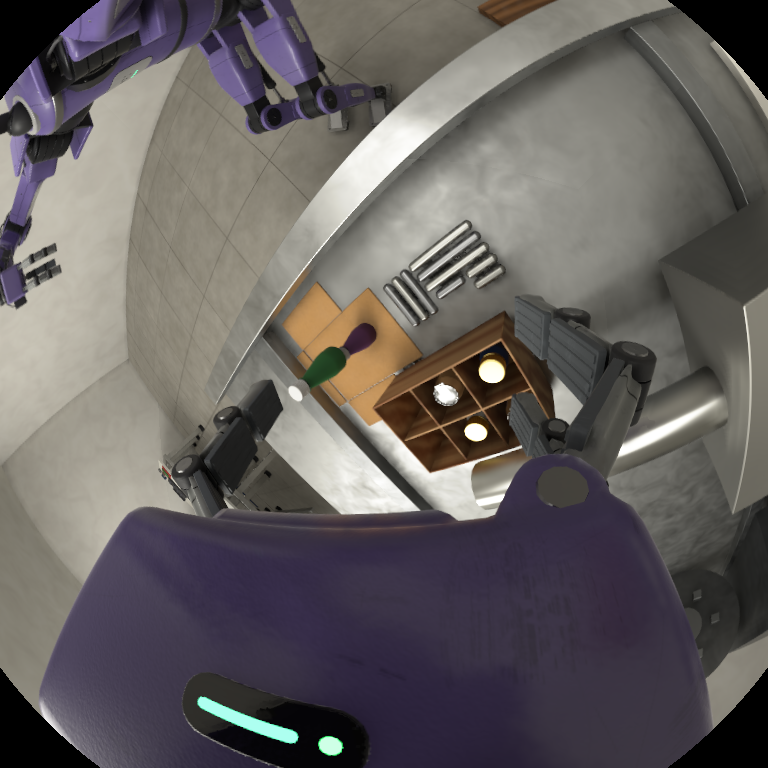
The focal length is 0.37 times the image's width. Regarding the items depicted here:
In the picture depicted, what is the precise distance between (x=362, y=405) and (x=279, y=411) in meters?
0.42

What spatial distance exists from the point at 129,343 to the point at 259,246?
389.0 cm

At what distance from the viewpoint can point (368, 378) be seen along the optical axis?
53.5 centimetres

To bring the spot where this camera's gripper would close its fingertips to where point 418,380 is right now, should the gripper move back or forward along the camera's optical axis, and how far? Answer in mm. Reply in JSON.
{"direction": "forward", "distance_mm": 233}

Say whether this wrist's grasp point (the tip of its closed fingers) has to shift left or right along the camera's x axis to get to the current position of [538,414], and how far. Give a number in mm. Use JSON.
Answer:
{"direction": "right", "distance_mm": 72}

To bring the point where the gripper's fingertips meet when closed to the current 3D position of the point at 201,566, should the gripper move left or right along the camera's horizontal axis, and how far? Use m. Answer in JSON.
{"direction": "left", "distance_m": 0.027}

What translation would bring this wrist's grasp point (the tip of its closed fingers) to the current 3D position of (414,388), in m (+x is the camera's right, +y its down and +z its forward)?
(0.038, 0.008, 0.246)

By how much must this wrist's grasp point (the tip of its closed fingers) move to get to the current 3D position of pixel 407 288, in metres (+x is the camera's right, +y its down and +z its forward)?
(0.030, -0.137, 0.254)

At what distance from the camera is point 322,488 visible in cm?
87.3

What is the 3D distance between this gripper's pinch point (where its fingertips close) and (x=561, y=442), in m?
0.09

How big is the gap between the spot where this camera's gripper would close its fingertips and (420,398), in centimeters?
25.2

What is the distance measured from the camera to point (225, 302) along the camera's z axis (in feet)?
5.80

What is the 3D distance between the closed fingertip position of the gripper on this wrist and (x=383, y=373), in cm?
36.7

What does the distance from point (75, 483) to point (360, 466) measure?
5.13 meters

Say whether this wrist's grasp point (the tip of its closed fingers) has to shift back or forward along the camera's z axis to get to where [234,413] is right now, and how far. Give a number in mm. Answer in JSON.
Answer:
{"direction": "back", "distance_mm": 26}

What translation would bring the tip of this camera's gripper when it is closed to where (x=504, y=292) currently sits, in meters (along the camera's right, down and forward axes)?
(0.159, -0.122, 0.206)

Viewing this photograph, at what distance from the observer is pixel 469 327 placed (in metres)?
0.40

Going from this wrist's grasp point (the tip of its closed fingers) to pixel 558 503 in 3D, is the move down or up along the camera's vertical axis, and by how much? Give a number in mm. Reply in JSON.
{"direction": "down", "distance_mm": 17}

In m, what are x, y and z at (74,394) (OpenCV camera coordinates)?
(-5.028, 0.171, 2.713)

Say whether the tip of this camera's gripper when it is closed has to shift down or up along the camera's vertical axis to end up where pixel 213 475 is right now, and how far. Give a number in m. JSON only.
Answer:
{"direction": "down", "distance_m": 0.039}
